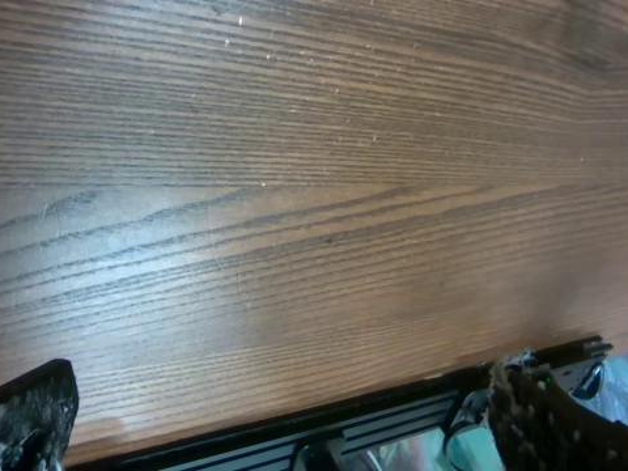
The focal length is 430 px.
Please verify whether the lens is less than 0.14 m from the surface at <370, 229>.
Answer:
no
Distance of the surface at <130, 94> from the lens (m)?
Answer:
~0.176 m
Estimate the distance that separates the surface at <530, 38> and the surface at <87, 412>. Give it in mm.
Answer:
~351 mm
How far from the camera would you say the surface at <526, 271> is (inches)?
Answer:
~15.4 in
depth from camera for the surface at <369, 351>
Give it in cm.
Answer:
~35.0 cm
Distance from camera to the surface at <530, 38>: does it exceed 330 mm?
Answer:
no
